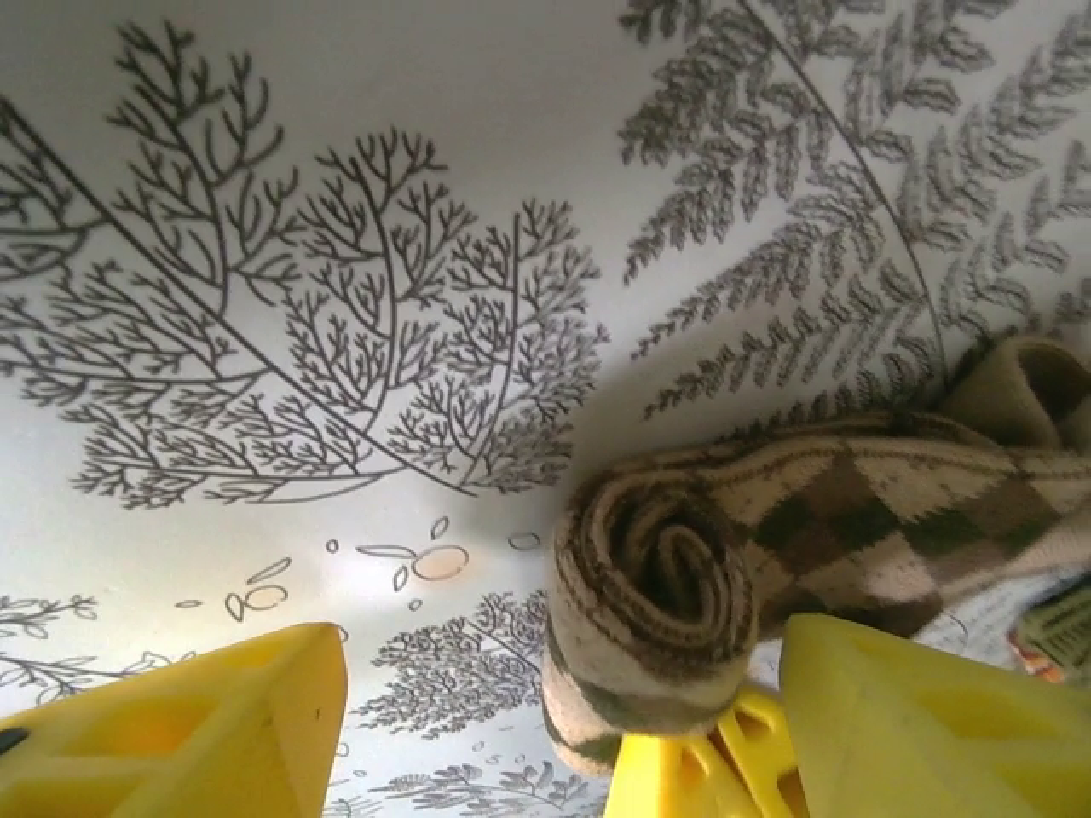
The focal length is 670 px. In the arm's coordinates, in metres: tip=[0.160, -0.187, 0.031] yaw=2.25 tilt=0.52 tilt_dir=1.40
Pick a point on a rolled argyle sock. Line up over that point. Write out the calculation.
Rolled argyle sock: pixel (657, 588)
Spot straight below the gripper: (517, 537)
Error right in the picture: about 0.013 m
Error up in the picture: about 0.007 m (measured in the arm's xy plane; from this camera angle, the point appears below the landing spot)
Picture right, in the arm's axes = (cos(yaw), sin(yaw)) = (cos(2.25), sin(2.25)) = (-0.628, 0.778)
Picture up, in the arm's axes = (-sin(yaw), cos(yaw)) = (-0.778, -0.628)
Move = error right * picture right + error up * picture up = 0.013 * (-0.628, 0.778) + 0.007 * (-0.778, -0.628) = (-0.014, 0.006) m
Target = tip + move = (0.160, -0.187) + (-0.014, 0.006) = (0.146, -0.181) m
Length of the move = sqrt((-0.014)^2 + 0.006^2) = 0.015 m
Lined up already (within 0.02 m)? 0.015 < 0.02, so yes
